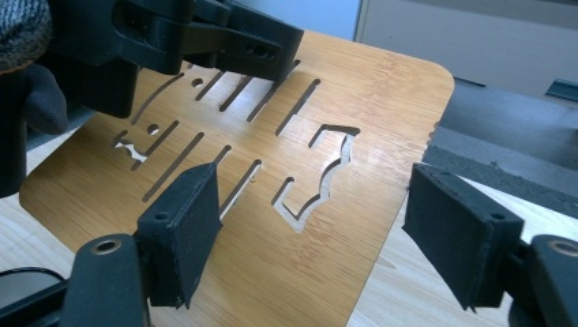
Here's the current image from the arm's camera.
Operator: distance from camera to pixel (573, 97) in millimeters?
Robot: Approx. 1107 millimeters
Operator: Which one is more distant from the lens: pixel (494, 192) or pixel (213, 285)?
Robot: Pixel (494, 192)
Operator: Less than 200 millimeters between the lens and pixel (289, 285)? Yes or no?
Robot: Yes
Operator: How far off is pixel (142, 55) from whoever took this picture in millimeters?
Robot: Approx. 83 millimeters
Operator: Depth reading at pixel (401, 181) in millimeters?
Robot: Approx. 91 millimeters
Operator: What is the distance between pixel (222, 292) and pixel (213, 285), measured point to point in millimeters?
Robot: Approx. 4 millimeters
